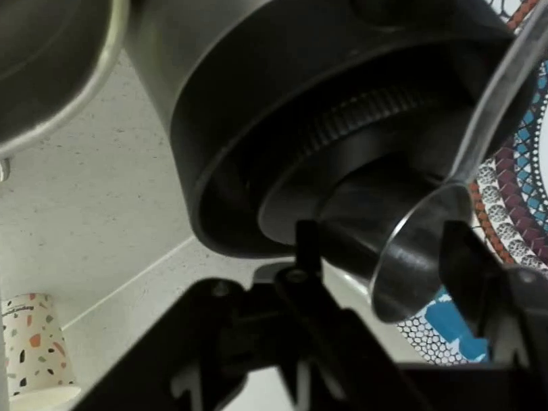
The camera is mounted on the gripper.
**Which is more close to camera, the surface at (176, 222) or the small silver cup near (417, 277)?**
the small silver cup near (417, 277)

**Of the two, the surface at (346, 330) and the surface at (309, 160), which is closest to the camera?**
the surface at (346, 330)

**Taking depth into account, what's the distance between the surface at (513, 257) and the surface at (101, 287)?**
0.48 metres

